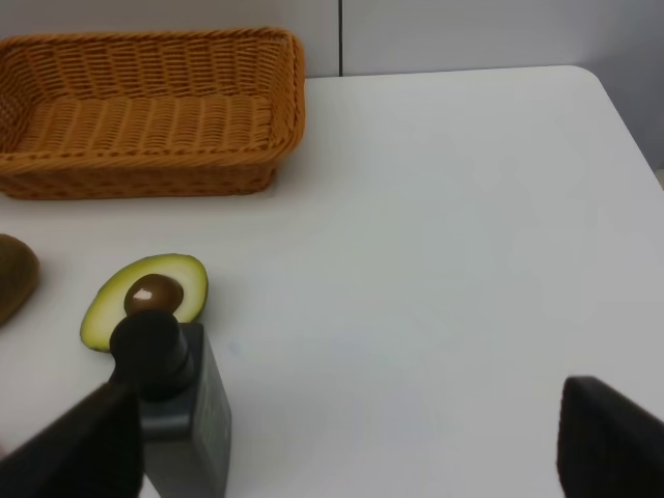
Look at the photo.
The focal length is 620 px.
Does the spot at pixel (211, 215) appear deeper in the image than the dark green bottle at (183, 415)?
Yes
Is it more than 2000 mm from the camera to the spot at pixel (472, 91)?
No
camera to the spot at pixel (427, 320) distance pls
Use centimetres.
45.7 cm
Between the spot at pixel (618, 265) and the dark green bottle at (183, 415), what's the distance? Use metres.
0.356 m
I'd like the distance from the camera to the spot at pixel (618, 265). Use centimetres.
49.0 cm
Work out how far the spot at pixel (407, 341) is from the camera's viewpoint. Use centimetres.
44.5 cm
